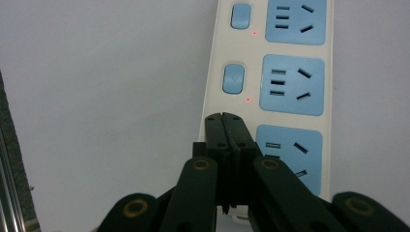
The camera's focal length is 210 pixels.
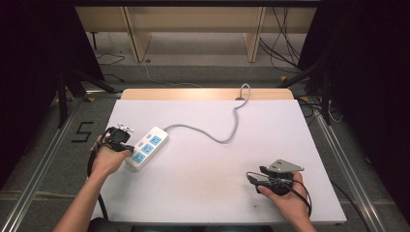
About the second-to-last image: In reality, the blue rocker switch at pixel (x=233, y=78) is 0.01 m wide.
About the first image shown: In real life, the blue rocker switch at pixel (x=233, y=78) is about 0.02 m long.
